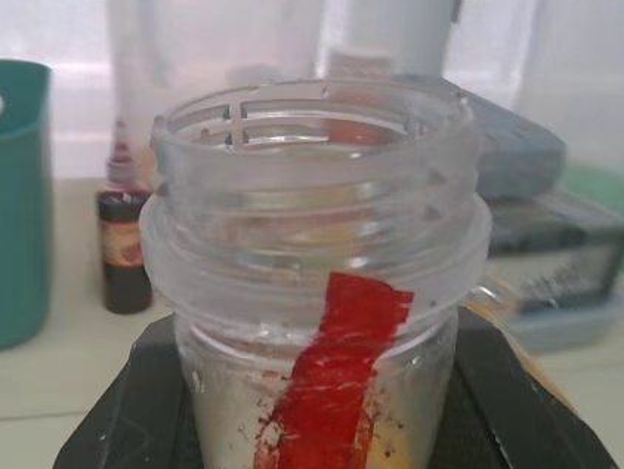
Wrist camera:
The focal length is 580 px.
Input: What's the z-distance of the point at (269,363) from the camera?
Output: Roughly 60 millimeters
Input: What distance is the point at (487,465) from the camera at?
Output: Roughly 61 millimeters
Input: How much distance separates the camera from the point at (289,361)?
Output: Roughly 60 millimeters
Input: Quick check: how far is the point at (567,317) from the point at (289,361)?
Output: Roughly 405 millimeters
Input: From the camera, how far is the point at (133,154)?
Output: Roughly 389 millimeters
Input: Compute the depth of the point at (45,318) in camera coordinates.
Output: Roughly 374 millimeters
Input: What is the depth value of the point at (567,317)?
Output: Roughly 421 millimeters
